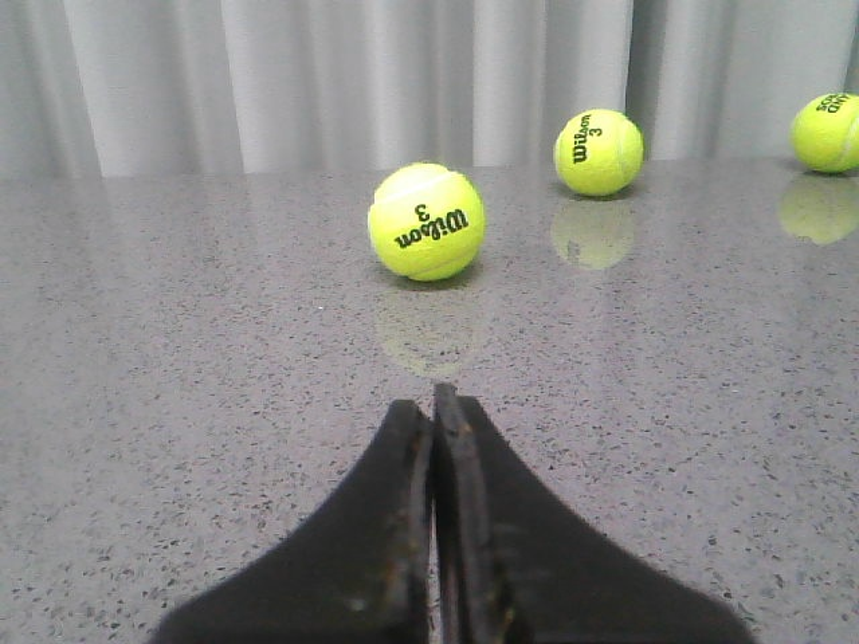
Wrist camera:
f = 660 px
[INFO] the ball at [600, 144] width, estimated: 7 cm
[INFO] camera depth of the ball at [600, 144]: 50 cm
